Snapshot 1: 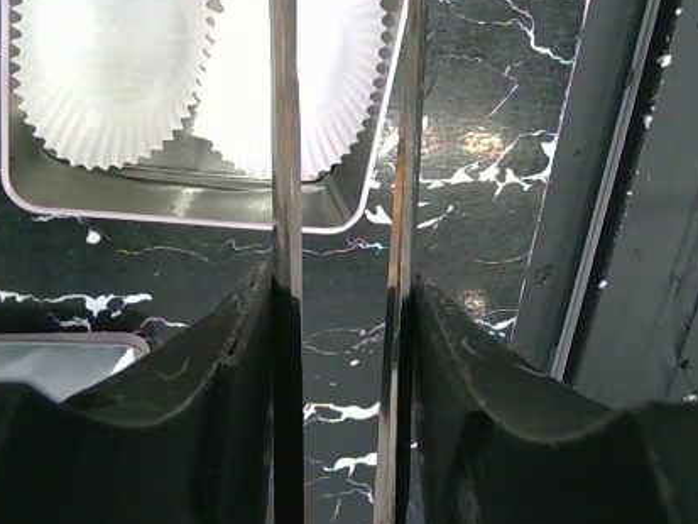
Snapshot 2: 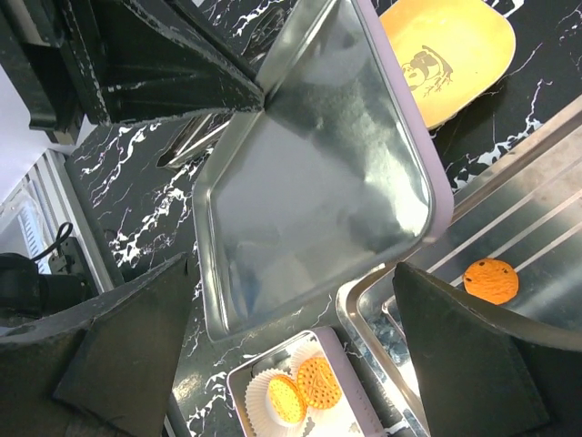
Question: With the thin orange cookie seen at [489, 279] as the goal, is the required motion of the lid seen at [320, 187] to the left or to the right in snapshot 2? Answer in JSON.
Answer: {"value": "right"}

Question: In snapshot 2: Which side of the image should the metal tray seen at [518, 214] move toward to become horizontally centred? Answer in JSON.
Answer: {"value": "left"}

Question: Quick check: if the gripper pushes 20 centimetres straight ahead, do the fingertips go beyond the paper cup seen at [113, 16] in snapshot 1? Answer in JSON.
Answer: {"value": true}

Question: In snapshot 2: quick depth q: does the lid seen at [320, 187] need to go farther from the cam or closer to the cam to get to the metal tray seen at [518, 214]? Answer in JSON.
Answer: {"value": "farther"}

